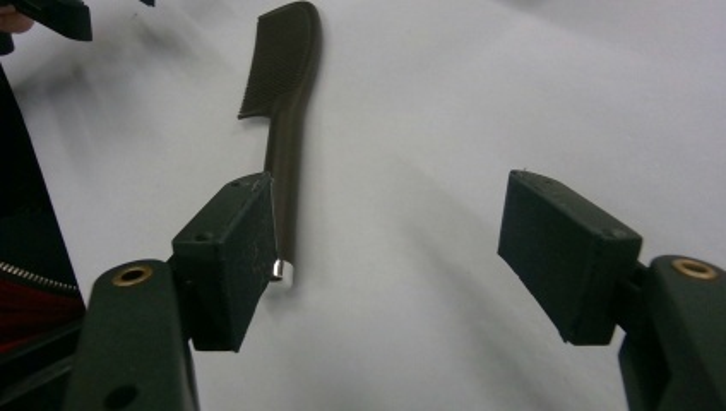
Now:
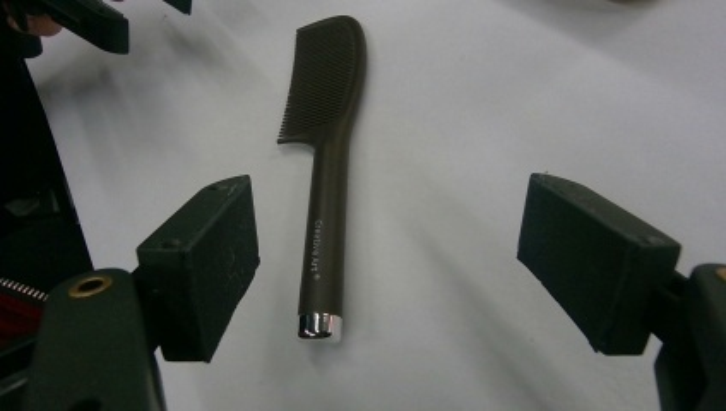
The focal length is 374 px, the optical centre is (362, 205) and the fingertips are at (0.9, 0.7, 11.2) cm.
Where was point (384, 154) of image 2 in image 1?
[336, 122]
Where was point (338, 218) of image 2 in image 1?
[290, 177]
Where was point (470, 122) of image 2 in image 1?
[415, 87]
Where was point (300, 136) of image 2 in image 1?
[258, 110]
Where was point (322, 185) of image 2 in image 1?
[275, 149]
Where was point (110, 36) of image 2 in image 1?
[73, 24]
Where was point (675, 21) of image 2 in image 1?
out of view
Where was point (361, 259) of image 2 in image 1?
[315, 215]
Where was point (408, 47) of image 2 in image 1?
[359, 25]
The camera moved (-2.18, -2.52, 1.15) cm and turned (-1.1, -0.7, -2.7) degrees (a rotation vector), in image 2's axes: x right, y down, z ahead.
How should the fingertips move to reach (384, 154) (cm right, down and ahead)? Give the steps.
Match in image 1: (336, 122)
Lens distortion: small
Without the rotation = (336, 122) rotated by (1.1, 0.7, 2.7) degrees = (345, 113)
Shift in y = 113 - 154 = -41 px
Pixels from centre = 113 - 205 = -92 px
Depth = (focal length * move down - pixels from centre * move ahead) / shift = (374 * (-2.52) - (-92) * 1.15) / (-41) = (-942.48 - (-105.8)) / (-41) = -836.68 / (-41) = 20.4 cm
Right of the camera = (x - centre x) * depth / focal length = (384 - 362) * 20.4 / 374 = 1.2 cm
Down from the camera = (y - centre y) * depth / focal length = (154 - 205) * 20.4 / 374 = -2.8 cm
Offset = (right, down, depth) - fingertips = (1.2, -2.8, 20.4) - (0.9, 0.7, 11.2) = (0.3, -3.5, 9.2) cm
Between the fingers? no
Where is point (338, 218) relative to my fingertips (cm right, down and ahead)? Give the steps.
Match in image 1: (290, 177)
Lens distortion: small
Without the rotation = (290, 177) rotated by (1.1, 0.7, 2.7) degrees = (296, 167)
Shift in y = 167 - 218 = -51 px
Pixels from centre = 167 - 205 = -38 px
Depth = (focal length * move down - pixels from centre * move ahead) / shift = (374 * (-2.52) - (-38) * 1.15) / (-51) = (-942.48 - (-43.7)) / (-51) = -898.78 / (-51) = 17.6 cm
Right of the camera = (x - centre x) * depth / focal length = (338 - 362) * 17.6 / 374 = -1.1 cm
Down from the camera = (y - centre y) * depth / focal length = (218 - 205) * 17.6 / 374 = 0.6 cm
Offset = (right, down, depth) - fingertips = (-1.1, 0.6, 17.6) - (0.9, 0.7, 11.2) = (-2.0, -0.1, 6.4) cm
Between the fingers? no
